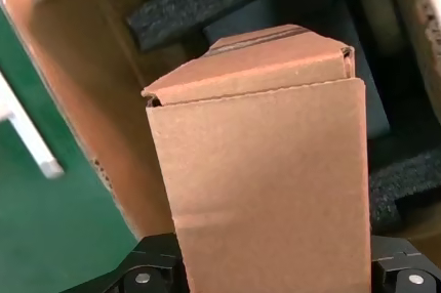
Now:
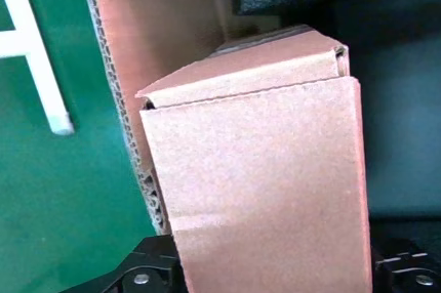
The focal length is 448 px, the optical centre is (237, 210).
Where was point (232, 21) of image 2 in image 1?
[135, 59]
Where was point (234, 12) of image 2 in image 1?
[138, 51]
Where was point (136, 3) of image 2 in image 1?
[63, 68]
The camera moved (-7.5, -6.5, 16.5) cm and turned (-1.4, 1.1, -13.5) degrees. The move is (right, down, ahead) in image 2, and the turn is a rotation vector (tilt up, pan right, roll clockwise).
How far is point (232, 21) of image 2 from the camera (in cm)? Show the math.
In image 1: (135, 59)
Lens distortion: small
Corrected for the turn = (135, 59) rotated by (1.4, -1.1, 13.5) degrees = (165, 25)
Disparity in x = 165 - 232 = -67 px
Pixels from centre = 165 - 237 = -72 px
Depth = (focal length * move right - pixels from centre * move ahead) / disparity = (448 * (-7.5) - (-72) * 16.5) / (-67) = (-3360 - (-1188)) / (-67) = -2172 / (-67) = 32.4 cm
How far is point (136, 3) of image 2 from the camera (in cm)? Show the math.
In image 1: (63, 68)
Lens distortion: small
Corrected for the turn = (63, 68) rotated by (1.4, -1.1, 13.5) degrees = (91, 16)
Disparity in x = 91 - 136 = -45 px
Pixels from centre = 91 - 237 = -146 px
Depth = (focal length * move right - pixels from centre * move ahead) / disparity = (448 * (-7.5) - (-146) * 16.5) / (-45) = (-3360 - (-2409)) / (-45) = -951 / (-45) = 21.1 cm
